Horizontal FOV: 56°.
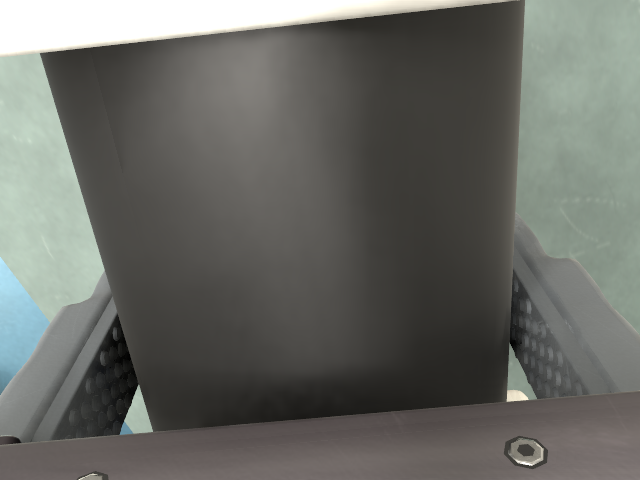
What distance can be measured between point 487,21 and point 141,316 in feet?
0.236

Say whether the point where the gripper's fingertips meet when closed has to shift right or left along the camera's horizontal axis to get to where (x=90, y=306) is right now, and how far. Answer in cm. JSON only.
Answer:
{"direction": "left", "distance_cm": 5.0}

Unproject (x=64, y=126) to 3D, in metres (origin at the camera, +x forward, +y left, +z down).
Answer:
(0.097, 0.041, -0.018)

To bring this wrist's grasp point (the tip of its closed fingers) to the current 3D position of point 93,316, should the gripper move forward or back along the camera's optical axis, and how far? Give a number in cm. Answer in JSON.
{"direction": "back", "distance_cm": 3.6}

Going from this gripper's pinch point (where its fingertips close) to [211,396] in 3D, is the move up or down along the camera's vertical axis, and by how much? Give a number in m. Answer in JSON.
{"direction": "down", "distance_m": 0.021}

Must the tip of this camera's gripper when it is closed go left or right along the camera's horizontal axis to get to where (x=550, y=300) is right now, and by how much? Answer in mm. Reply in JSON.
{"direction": "right", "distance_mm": 45}

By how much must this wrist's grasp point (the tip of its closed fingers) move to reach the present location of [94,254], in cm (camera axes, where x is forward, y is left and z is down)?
(38.2, 20.4, 0.8)

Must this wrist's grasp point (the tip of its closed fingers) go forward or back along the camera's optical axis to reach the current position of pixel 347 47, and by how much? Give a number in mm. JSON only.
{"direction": "back", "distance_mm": 90}

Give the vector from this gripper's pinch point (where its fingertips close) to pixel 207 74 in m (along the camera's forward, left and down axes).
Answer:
(-0.089, 0.014, -0.026)

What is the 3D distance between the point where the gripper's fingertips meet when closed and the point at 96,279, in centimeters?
44.6

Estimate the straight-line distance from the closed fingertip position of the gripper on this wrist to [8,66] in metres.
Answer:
0.417

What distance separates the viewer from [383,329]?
0.093 m

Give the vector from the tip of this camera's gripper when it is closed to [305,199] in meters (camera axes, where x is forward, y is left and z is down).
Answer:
(-0.082, 0.002, -0.011)

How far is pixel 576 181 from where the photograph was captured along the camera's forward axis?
0.521 m

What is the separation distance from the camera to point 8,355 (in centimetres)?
157.0

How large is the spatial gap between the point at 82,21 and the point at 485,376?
3.51 inches

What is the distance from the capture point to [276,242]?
0.278 ft

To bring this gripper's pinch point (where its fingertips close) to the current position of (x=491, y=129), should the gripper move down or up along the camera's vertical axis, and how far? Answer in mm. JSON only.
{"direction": "up", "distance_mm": 22}

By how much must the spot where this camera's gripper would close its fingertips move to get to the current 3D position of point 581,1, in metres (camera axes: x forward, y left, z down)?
(0.293, -0.199, -0.186)

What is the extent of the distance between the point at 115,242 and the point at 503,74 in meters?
0.066
